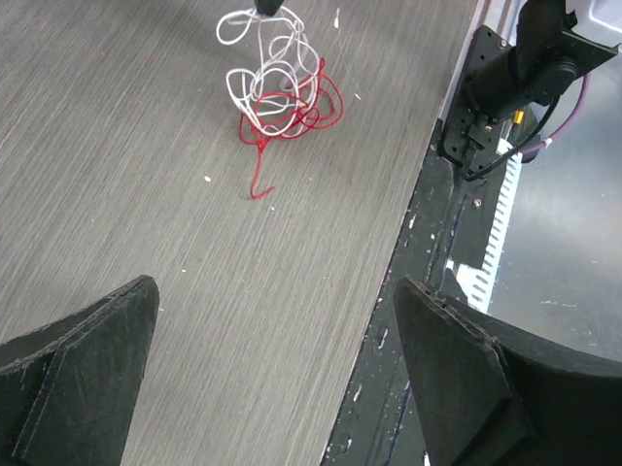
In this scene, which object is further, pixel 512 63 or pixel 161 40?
pixel 512 63

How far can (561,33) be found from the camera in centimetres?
36.5

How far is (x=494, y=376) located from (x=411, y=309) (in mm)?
50

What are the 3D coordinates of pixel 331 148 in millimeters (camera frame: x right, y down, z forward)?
(20, -83, 413)

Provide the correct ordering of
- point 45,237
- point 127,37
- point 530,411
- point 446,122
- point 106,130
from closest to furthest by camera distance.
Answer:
point 530,411 → point 45,237 → point 106,130 → point 127,37 → point 446,122

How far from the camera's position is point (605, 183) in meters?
0.587

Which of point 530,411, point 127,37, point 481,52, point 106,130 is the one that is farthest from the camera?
point 481,52

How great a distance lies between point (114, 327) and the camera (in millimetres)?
105

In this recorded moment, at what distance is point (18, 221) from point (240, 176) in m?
0.172

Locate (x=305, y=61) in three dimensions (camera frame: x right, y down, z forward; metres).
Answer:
(-0.006, -0.172, 0.421)

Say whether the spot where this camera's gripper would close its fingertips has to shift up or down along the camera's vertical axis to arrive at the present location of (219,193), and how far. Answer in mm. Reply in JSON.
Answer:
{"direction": "up", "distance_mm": 52}

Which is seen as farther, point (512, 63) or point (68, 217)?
point (512, 63)

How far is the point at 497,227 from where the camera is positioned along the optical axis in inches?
19.05

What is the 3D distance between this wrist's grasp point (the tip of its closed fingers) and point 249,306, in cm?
20.9

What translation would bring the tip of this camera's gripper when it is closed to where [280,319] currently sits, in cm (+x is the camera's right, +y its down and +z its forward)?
(-1.6, 5.6, 21.0)

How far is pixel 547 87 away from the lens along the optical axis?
0.416 metres

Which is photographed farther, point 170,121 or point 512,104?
point 512,104

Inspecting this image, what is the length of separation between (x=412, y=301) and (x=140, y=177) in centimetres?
27.0

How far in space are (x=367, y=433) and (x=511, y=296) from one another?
226mm

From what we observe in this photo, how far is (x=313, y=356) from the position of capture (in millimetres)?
365

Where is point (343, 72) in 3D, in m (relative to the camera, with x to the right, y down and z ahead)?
(0.033, -0.167, 0.438)

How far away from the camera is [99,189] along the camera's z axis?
0.317 metres

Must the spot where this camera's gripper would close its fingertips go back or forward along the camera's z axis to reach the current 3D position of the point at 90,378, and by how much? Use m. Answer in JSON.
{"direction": "back", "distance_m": 0.057}

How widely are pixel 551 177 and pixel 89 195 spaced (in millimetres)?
527

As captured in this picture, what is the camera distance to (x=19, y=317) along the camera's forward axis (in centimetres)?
27.9

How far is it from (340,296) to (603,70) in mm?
563

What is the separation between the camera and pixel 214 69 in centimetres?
37.7
